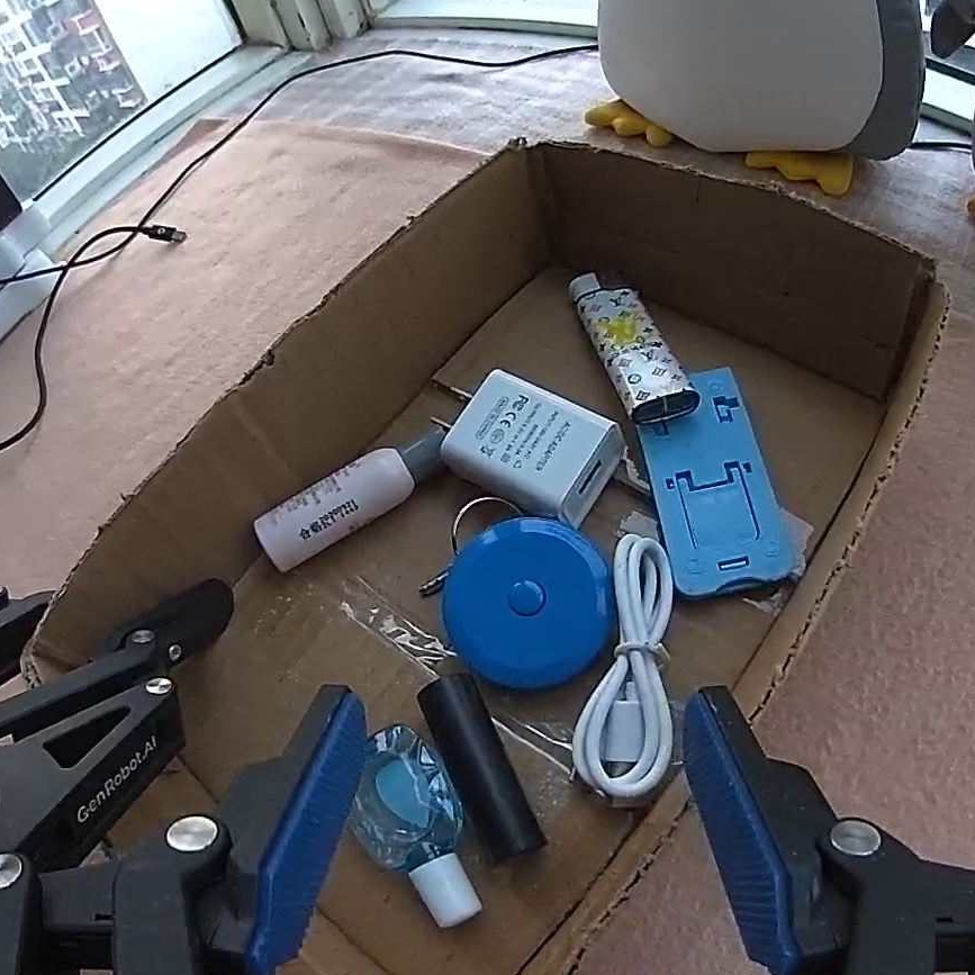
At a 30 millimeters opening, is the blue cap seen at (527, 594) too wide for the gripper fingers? Yes.
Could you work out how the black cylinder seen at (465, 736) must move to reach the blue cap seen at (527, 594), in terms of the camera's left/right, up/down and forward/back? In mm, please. Right 16 millimeters, then up 35 millimeters, then forward 21 millimeters.
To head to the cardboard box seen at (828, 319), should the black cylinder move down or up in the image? Up.
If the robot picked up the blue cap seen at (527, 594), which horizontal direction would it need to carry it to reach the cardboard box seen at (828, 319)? Right.
